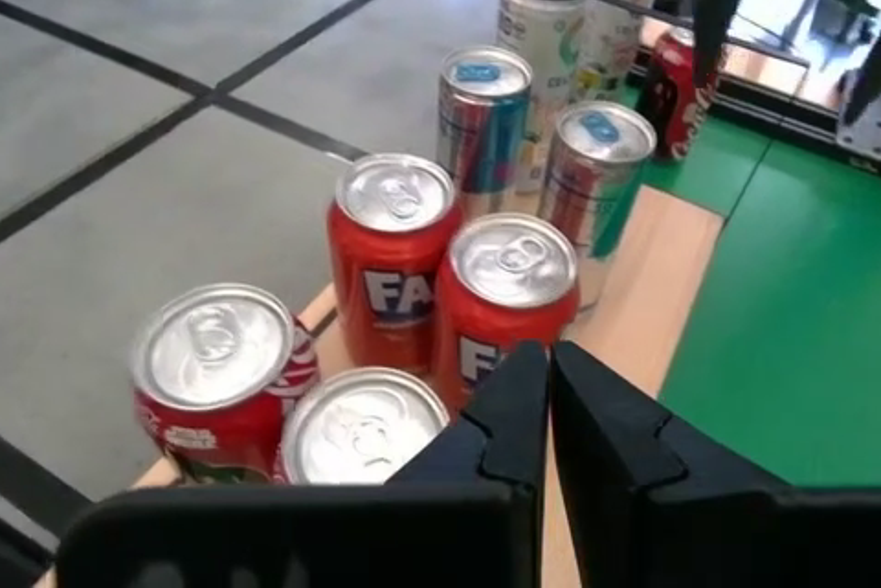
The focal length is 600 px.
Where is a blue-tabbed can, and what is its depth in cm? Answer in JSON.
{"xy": [483, 83], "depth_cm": 32.8}
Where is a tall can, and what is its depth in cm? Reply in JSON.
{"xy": [509, 293], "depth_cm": 24.4}
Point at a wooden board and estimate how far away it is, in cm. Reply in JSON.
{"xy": [630, 329], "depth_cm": 39.2}
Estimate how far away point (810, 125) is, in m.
0.659
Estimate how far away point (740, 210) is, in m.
0.567
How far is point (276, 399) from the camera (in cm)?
20.3
